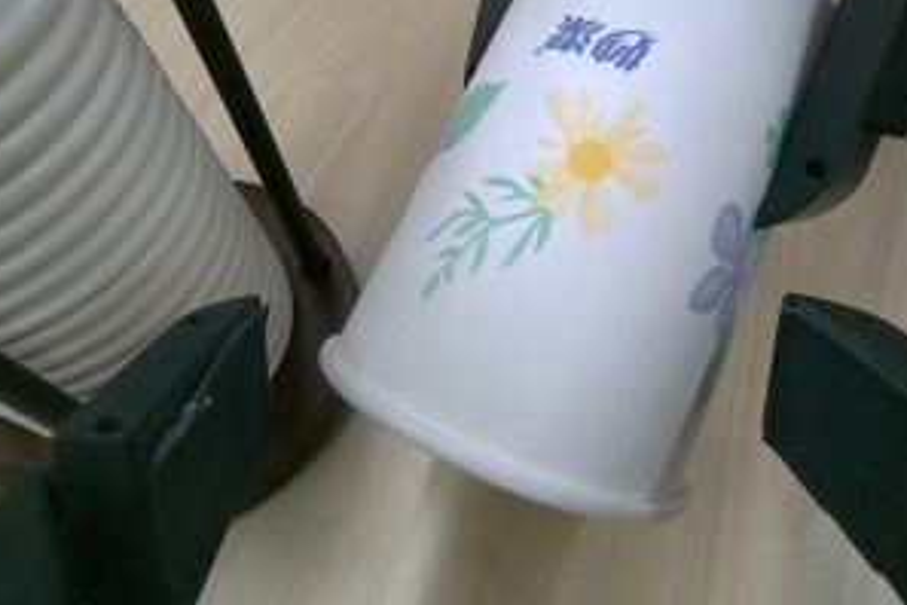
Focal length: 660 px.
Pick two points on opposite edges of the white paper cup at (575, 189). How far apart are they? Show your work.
Real span ≈ 5.1 cm
Edges: (449, 126), (749, 276)
Apparent span = √((749 - 449)² + (276 - 126)²) = 335 px
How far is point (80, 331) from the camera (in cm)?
11.6
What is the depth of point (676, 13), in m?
0.09
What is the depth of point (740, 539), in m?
0.15
